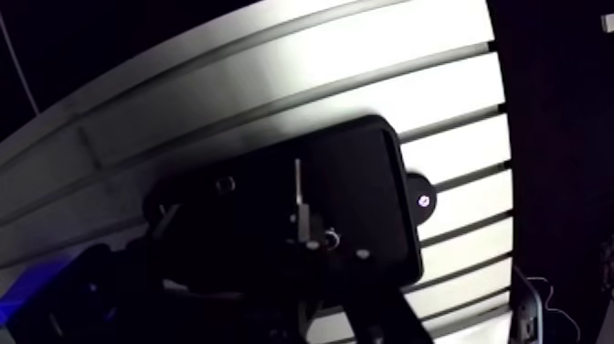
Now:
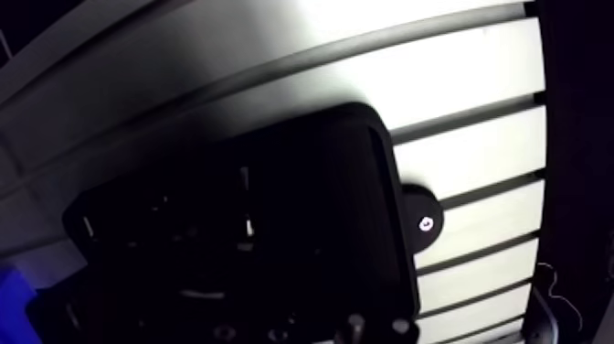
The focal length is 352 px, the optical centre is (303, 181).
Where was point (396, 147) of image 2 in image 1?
[401, 145]
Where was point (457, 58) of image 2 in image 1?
[440, 82]
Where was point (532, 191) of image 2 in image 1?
[502, 178]
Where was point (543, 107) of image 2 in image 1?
[504, 114]
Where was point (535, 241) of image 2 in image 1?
[510, 219]
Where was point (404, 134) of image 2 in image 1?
[405, 136]
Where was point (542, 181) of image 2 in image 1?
[509, 170]
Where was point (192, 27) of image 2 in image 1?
[263, 61]
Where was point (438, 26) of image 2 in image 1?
[427, 62]
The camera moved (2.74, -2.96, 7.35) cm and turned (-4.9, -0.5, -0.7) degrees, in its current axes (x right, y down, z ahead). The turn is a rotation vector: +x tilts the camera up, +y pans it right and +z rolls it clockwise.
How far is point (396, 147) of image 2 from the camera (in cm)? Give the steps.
Same point in image 1: (401, 145)
Lens distortion: small
Without the rotation = (401, 145) rotated by (4.9, 0.5, 0.7) degrees = (406, 115)
Shift in y = 115 - 147 = -32 px
Pixels from centre = 115 - 181 = -66 px
Depth = (focal length * move down - pixels from centre * move ahead) / shift = (352 * (-2.96) - (-66) * 7.35) / (-32) = (-1041.92 - (-485.1)) / (-32) = -556.82 / (-32) = 17.4 cm
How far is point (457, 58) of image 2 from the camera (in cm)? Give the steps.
Same point in image 1: (440, 82)
Lens distortion: too large to triangulate
Estimated depth ≈ 15.1 cm
